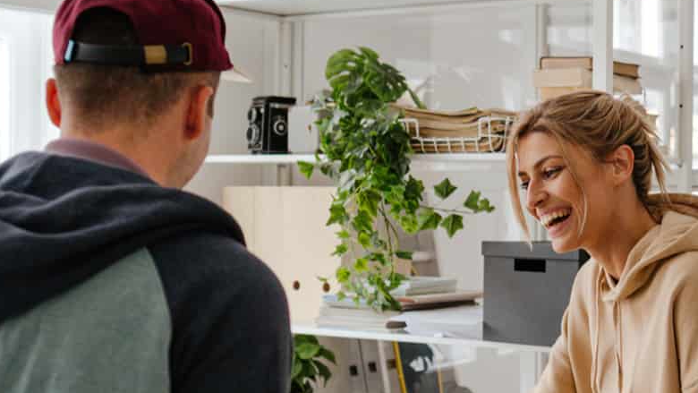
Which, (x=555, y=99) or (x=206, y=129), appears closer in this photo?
(x=206, y=129)

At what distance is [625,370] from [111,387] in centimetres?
100

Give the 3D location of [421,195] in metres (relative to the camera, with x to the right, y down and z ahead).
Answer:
(0.16, 0.00, 3.13)

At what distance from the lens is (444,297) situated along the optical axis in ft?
10.8

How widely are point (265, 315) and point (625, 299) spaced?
0.93 meters

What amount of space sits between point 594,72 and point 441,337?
68cm

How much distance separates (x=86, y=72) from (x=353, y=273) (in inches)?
81.3

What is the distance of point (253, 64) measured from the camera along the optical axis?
376cm

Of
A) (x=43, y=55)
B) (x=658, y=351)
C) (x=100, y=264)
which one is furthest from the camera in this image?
(x=43, y=55)

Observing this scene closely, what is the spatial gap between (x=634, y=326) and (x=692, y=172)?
47.6 inches

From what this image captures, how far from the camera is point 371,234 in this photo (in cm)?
319

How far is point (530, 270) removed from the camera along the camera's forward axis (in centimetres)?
288

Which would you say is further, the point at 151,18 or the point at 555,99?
the point at 555,99

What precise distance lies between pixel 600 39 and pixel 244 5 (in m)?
1.14

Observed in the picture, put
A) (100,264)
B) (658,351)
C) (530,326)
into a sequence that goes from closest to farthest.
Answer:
(100,264) → (658,351) → (530,326)

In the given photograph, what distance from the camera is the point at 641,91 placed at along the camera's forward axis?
302cm

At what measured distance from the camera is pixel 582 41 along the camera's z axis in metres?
3.27

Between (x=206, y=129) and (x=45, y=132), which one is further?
(x=45, y=132)

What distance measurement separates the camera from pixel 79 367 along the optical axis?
1.08 m

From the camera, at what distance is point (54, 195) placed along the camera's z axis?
115 centimetres

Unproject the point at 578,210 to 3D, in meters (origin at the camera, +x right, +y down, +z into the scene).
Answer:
(0.32, 0.02, 1.95)

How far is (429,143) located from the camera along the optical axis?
3.10 metres

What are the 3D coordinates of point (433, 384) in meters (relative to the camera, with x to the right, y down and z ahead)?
(0.21, 0.46, 3.45)
